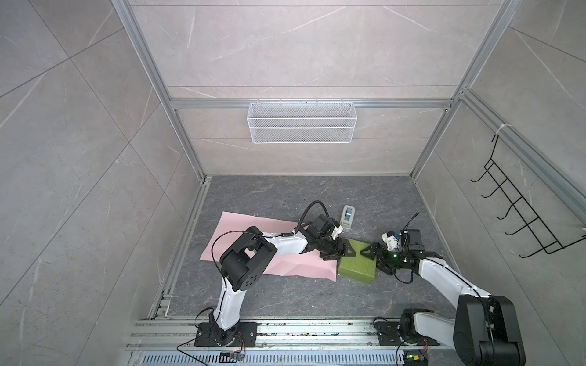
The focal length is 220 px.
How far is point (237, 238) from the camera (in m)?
0.55
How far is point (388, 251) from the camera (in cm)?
79.3
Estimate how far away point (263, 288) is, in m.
0.85
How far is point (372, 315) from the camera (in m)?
0.79
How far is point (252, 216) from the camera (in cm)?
105.9
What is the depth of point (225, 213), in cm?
107.0
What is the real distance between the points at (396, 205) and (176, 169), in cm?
106.5
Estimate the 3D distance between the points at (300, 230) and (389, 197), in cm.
63.8
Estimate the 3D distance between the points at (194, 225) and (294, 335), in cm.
65.2
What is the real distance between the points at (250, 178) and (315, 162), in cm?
36.9
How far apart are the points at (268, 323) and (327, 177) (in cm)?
75.3
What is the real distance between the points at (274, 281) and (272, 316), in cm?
11.9
